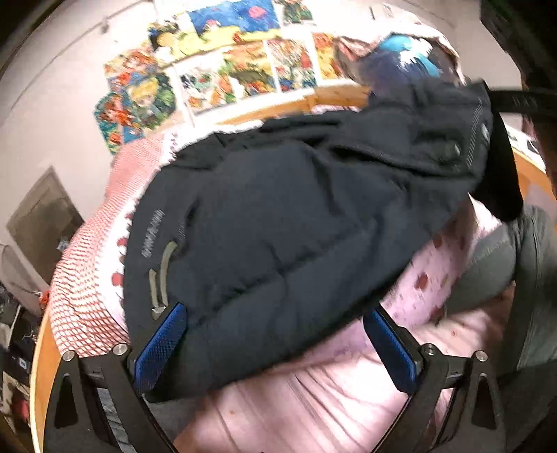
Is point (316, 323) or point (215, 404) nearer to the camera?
point (316, 323)

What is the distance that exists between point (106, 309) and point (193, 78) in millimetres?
1237

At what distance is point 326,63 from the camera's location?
1013mm

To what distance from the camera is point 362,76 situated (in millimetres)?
583

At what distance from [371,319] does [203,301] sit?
0.09 metres

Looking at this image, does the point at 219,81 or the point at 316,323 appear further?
the point at 219,81

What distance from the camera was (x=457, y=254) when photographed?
0.18m

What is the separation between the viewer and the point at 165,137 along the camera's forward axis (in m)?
0.60

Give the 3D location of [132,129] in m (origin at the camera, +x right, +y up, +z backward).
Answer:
(-0.823, 0.651, -0.906)

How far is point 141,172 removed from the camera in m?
0.46

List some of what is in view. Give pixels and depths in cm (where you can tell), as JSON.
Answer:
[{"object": "grey drawcord", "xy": [164, 275]}, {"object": "pink blanket", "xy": [313, 401], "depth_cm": 24.2}]

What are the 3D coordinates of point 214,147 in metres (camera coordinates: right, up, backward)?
(-0.143, 0.223, -0.457)

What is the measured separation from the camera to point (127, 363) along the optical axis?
56mm

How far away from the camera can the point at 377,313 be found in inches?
3.78

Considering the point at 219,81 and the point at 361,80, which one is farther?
the point at 219,81

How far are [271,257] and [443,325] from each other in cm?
35.4

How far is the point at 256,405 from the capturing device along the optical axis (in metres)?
0.25
